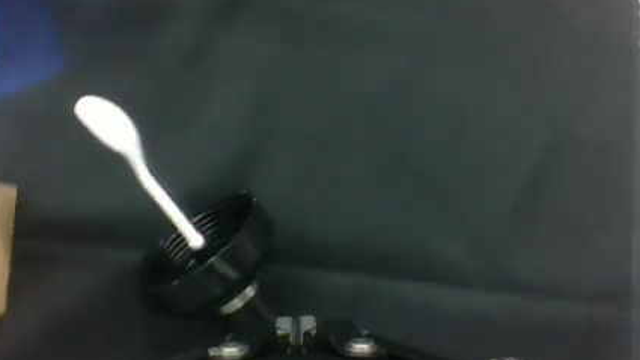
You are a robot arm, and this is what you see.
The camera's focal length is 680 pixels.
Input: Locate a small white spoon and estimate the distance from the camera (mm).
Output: (x=136, y=166), 285 mm
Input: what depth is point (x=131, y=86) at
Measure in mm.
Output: 340 mm from the camera.
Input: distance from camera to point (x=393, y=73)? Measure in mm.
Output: About 352 mm.
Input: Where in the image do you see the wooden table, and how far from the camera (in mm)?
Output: This image doesn't seem to have a wooden table in it.
